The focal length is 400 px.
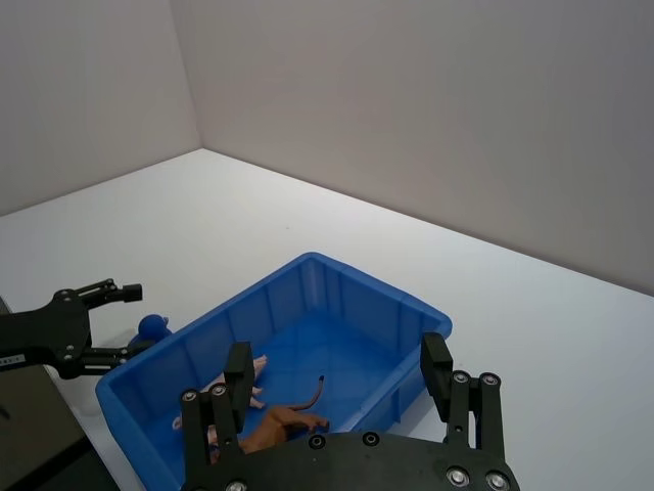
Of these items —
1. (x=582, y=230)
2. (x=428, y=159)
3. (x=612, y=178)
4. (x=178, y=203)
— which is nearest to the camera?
(x=612, y=178)

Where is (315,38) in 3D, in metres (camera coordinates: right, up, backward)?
(-0.015, 0.316, -0.610)

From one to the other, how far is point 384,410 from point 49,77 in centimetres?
79.8

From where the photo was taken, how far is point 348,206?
667 mm

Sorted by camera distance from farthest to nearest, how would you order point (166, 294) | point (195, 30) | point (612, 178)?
point (195, 30) > point (166, 294) > point (612, 178)

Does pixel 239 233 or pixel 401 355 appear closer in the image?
pixel 401 355

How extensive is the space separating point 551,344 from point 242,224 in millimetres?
459

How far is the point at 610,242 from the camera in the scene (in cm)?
45.5

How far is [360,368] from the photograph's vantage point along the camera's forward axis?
0.389m

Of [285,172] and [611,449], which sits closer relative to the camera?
[611,449]

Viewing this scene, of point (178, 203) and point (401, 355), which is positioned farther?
point (178, 203)

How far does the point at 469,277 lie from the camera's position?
49.5 centimetres

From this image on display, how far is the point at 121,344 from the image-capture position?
447 mm

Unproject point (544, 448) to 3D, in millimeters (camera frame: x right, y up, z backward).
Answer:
(172, -159, -314)

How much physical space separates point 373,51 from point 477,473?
0.563 meters

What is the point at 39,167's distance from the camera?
75.6 cm

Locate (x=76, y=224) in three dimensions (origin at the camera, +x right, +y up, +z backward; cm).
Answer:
(-43.7, 3.7, -70.0)

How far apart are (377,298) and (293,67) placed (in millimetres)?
456

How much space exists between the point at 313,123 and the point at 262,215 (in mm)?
183

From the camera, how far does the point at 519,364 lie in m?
0.382

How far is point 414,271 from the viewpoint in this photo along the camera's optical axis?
20.27 inches

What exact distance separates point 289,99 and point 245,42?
0.436ft

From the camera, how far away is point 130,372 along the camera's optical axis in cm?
32.3
